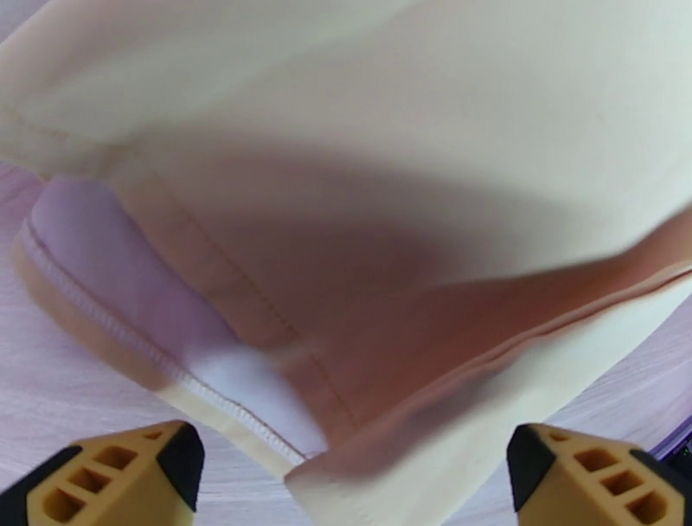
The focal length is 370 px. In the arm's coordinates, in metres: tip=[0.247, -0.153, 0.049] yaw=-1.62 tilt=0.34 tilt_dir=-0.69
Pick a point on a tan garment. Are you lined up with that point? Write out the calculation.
Tan garment: at (402, 189)
Where the gripper would land: (333, 379)
Offset right in the picture ≈ 0.023 m
Offset up in the picture ≈ 0.067 m
Picture right, in the arm's axes = (cos(yaw), sin(yaw)) = (cos(-1.62), sin(-1.62)) = (-0.049, -0.999)
Picture up, in the arm's axes = (-sin(yaw), cos(yaw)) = (0.999, -0.049)
Move = offset right × picture right + offset up × picture up = 0.023 × (-0.049, -0.999) + 0.067 × (0.999, -0.049) = (0.066, -0.026) m
New position = tip + move = (0.247, -0.153) + (0.066, -0.026) = (0.313, -0.179) m
Length of the move = √(0.066² + (-0.026)²) = 0.071 m
Lined up (within 0.02 m)? 0.071 ≥ 0.02, so no
